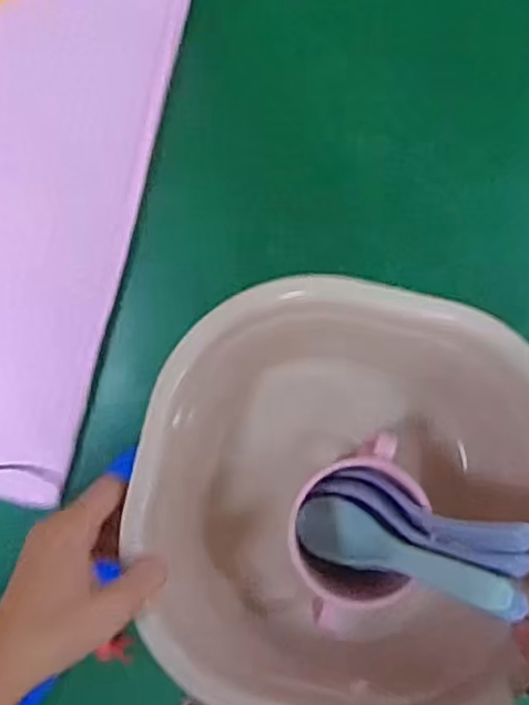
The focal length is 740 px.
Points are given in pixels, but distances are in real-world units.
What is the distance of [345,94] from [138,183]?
1.301ft

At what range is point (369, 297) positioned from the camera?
16.56 inches

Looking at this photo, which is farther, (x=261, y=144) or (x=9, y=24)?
(x=261, y=144)

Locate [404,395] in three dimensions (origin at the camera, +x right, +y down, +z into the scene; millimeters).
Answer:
(92, 28, 487)

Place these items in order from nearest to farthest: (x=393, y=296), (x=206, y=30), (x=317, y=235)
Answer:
1. (x=393, y=296)
2. (x=206, y=30)
3. (x=317, y=235)

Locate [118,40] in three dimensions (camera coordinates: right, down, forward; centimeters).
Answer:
(-22.1, -47.3, 112.8)

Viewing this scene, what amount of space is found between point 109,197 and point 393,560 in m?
0.935

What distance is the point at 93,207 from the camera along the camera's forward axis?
1.212 metres

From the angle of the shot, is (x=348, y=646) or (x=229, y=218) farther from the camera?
(x=229, y=218)

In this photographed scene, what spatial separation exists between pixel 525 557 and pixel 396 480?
0.085 metres

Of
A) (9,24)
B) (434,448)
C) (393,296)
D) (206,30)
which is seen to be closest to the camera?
(393,296)

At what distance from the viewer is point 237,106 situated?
123.4 centimetres

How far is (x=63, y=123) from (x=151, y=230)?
21.7 cm

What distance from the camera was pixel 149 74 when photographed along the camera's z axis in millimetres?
1181

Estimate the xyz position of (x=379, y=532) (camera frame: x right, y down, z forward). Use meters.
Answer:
(0.066, 0.103, 0.423)

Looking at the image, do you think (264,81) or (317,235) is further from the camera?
(317,235)

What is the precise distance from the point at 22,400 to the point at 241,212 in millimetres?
497

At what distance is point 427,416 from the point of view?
0.485 metres

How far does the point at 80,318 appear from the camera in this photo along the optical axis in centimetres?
125.1

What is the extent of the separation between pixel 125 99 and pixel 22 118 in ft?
0.531

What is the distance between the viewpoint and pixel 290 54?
1.252 m

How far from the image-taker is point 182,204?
4.144 ft

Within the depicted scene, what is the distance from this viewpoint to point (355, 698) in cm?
39.6
